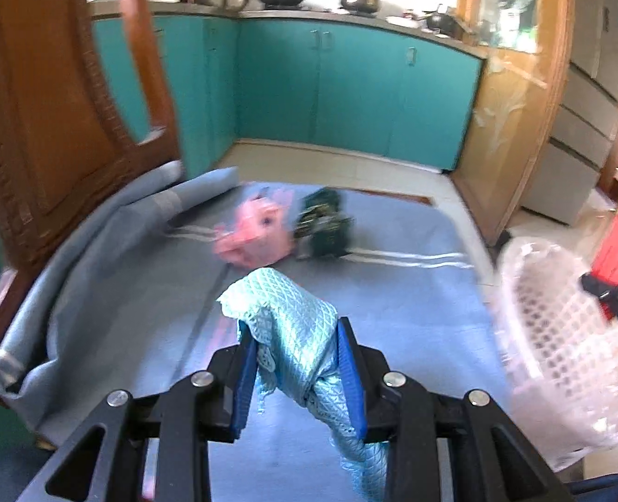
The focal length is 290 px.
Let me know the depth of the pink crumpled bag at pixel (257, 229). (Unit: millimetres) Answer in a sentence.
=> The distance between the lens and the pink crumpled bag at pixel (257, 229) is 251 mm.
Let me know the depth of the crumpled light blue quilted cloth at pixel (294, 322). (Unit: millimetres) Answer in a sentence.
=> The distance between the lens and the crumpled light blue quilted cloth at pixel (294, 322) is 107 mm.
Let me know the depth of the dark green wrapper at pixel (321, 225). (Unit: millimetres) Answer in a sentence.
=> The distance between the lens and the dark green wrapper at pixel (321, 225) is 279 mm.
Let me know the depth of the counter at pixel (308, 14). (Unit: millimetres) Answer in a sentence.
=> The distance between the lens and the counter at pixel (308, 14) is 1027 mm.
